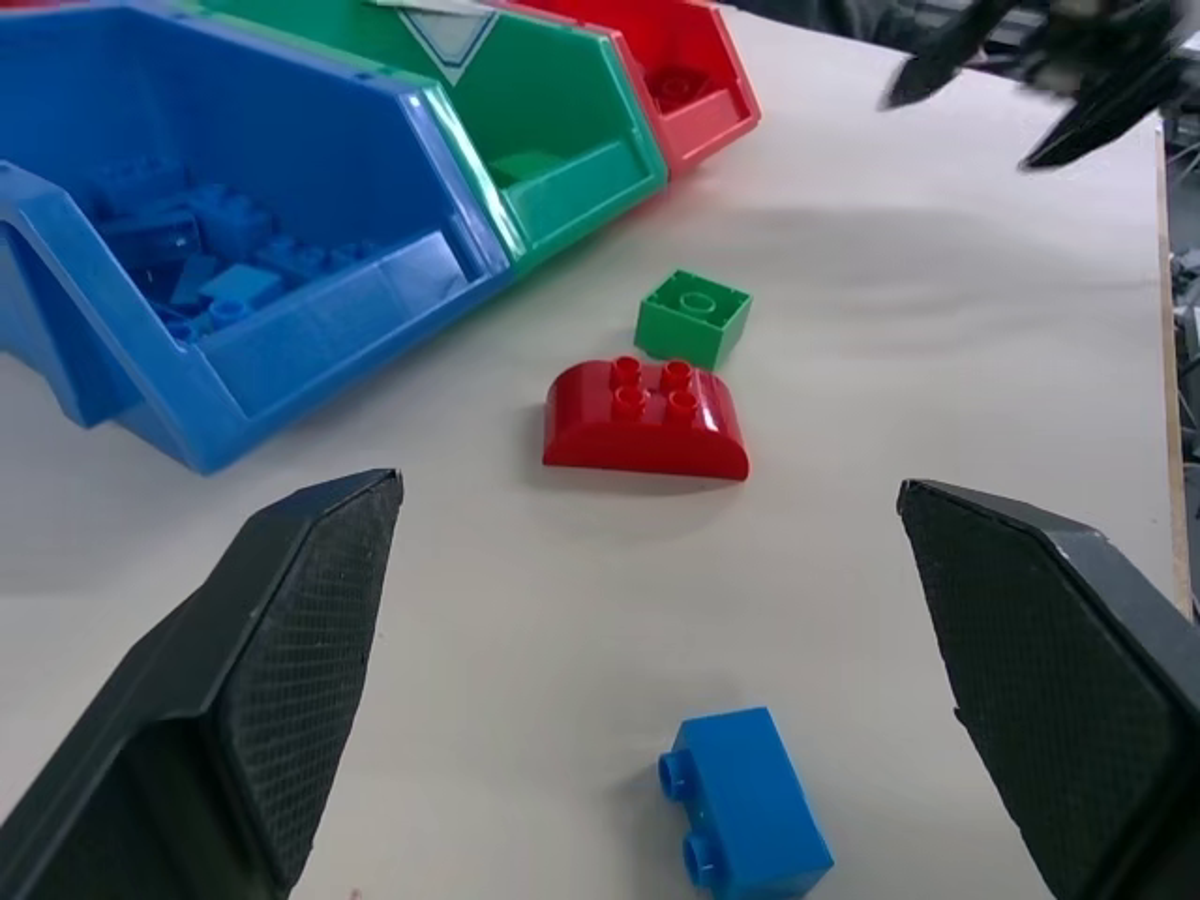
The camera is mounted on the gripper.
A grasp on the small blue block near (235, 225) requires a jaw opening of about 2.5 cm.
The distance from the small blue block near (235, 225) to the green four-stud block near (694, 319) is 17.0 cm.
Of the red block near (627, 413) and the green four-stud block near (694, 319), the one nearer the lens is the red block.
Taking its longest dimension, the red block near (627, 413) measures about 5.9 cm.
